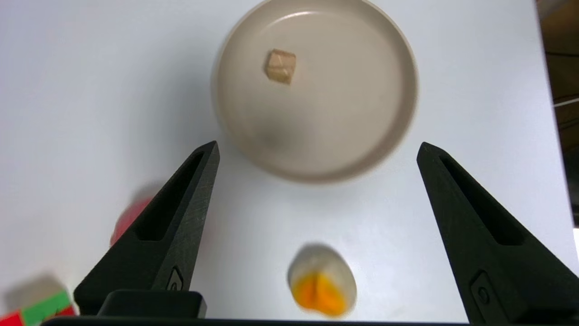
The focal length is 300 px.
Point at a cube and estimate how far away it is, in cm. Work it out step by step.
Position in the image: (280, 67)
Edge pixels: (275, 81), (283, 51)
Apparent span = √((283 − 275)² + (81 − 51)²) = 31 px
Physical span ≈ 3.4 cm
Distance = focal length × physical span / apparent span = 300 × 3.4 / 31 = 32.9 cm
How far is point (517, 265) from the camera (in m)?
0.075
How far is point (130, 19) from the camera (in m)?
0.351
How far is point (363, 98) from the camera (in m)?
0.342
